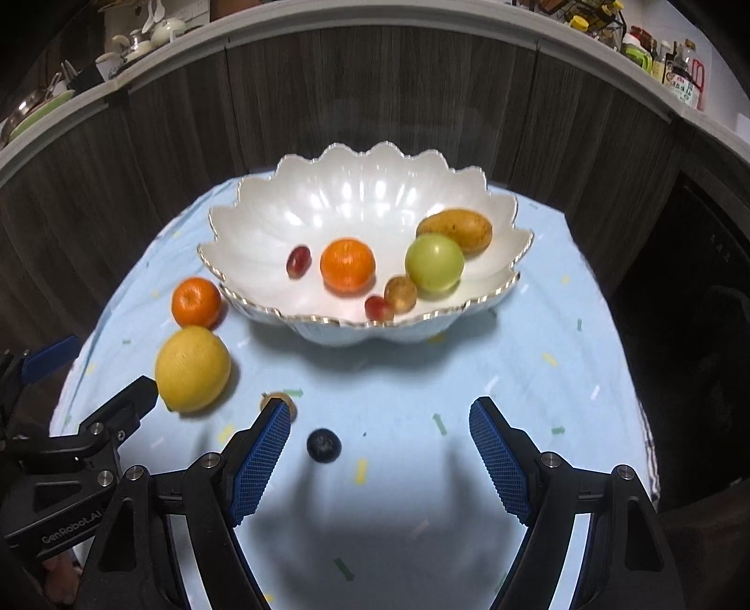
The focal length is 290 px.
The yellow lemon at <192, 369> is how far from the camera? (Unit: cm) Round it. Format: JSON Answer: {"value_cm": 15}
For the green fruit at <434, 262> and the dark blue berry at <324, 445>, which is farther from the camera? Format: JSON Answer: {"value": "green fruit"}
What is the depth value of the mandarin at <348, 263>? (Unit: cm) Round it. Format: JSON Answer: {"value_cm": 22}
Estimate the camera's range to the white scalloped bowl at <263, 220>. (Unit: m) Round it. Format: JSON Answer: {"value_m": 0.28}
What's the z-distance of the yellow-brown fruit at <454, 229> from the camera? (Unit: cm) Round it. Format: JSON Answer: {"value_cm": 24}
